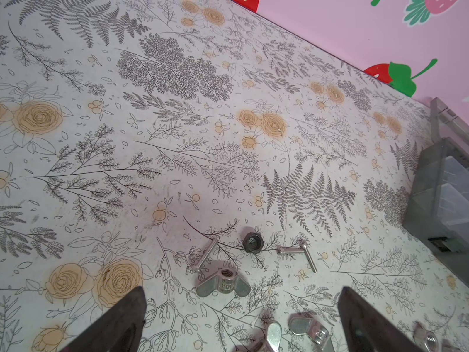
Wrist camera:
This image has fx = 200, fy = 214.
<question>fingertips to the black hex nut at 254,242 under 10 inches?</question>
<answer>yep</answer>
<question>Looking at the gripper, is the silver screw at 195,267 off to its left or its right?</question>
<answer>I'd say left.</answer>
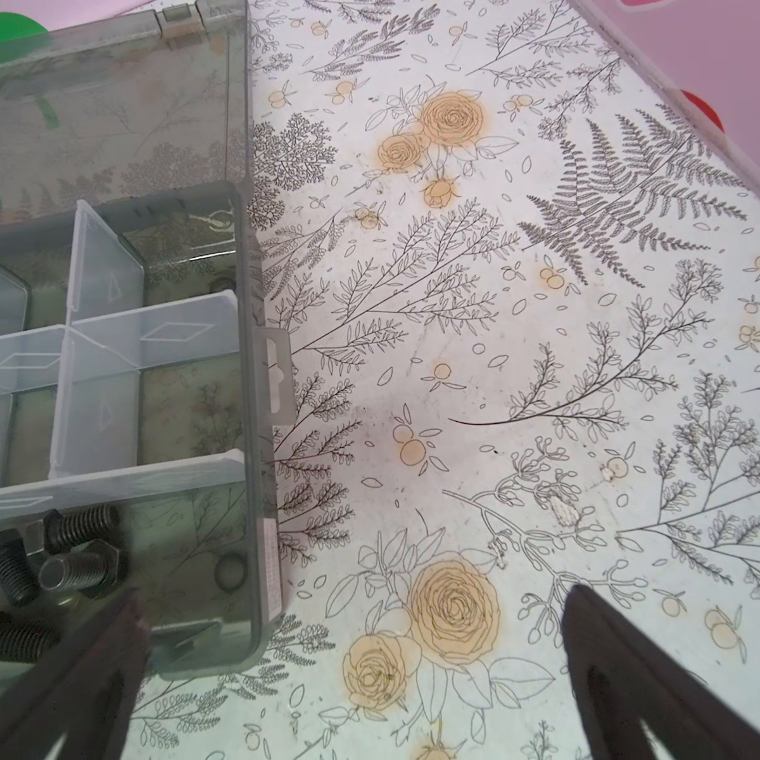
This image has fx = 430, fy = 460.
<question>fingertips to the grey organiser box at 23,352 under 16 inches?</question>
<answer>yep</answer>
